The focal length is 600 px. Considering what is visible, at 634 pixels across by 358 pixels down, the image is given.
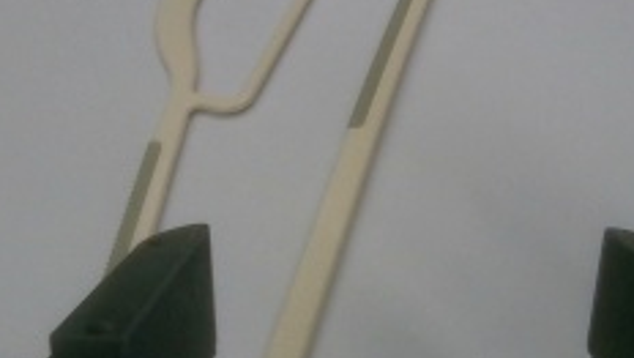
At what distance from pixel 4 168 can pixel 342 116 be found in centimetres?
13.5

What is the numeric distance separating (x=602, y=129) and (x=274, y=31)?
14.8 centimetres

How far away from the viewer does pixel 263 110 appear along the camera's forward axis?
24.9 centimetres

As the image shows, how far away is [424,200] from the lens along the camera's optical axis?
0.216m

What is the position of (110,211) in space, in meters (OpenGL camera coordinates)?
(-0.076, -0.012, -0.223)

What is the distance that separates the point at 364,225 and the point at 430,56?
3.66 inches

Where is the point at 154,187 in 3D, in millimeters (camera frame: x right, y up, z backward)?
(-61, -3, -228)

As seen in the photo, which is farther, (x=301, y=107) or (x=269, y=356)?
(x=301, y=107)

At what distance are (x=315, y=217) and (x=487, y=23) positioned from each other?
13.0cm

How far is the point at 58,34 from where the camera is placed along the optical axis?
0.287 meters

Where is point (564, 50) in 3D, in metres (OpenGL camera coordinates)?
(0.109, 0.056, -0.260)

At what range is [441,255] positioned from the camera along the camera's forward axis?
20.2 centimetres

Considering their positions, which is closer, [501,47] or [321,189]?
[321,189]

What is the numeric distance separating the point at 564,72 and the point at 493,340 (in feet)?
0.423

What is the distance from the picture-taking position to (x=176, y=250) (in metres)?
0.088

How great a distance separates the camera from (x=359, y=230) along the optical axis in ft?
0.689

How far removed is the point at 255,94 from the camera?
255 millimetres

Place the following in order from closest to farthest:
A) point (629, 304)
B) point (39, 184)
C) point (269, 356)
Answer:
point (629, 304)
point (269, 356)
point (39, 184)

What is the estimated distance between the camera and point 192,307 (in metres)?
0.086

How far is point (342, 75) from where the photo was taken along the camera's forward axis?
0.259 metres

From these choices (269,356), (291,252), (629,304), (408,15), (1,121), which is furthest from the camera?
(408,15)

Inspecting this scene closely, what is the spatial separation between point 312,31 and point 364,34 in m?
0.024
